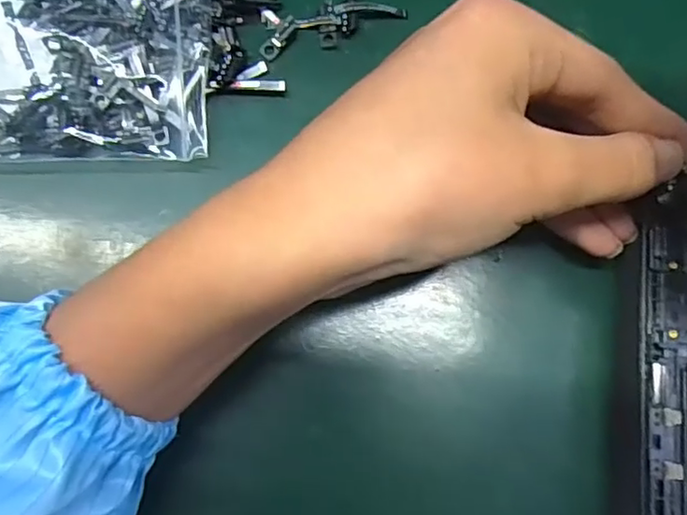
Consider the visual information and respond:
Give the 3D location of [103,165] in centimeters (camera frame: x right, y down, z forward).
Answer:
(-8.6, -3.3, 21.4)

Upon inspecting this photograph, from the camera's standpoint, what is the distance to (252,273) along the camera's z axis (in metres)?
0.14

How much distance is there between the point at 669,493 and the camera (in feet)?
0.61

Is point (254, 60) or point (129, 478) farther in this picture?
point (254, 60)

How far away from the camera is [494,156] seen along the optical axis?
15.4 cm

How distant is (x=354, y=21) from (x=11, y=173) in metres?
0.14

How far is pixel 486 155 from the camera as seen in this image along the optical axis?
0.15 metres

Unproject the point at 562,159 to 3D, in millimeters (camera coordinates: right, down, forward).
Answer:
(57, -26, 163)

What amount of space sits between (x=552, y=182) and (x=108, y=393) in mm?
125

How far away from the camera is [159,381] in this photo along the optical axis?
15.2cm

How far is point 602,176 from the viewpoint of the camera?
0.17m

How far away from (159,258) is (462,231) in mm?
77

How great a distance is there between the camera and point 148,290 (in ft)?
0.47

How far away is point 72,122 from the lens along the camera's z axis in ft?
0.69

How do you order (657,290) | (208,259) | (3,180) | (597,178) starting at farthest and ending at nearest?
(3,180)
(657,290)
(597,178)
(208,259)

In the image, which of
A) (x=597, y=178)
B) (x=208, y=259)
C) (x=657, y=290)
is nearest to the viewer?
(x=208, y=259)

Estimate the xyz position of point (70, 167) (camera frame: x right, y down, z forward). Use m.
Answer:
(-0.098, -0.032, 0.214)

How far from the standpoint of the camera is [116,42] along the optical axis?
211 millimetres

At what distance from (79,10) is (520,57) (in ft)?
0.51

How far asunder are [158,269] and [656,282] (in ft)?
0.50

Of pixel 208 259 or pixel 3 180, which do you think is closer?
pixel 208 259

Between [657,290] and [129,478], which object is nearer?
[129,478]

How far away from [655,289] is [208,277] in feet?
0.46
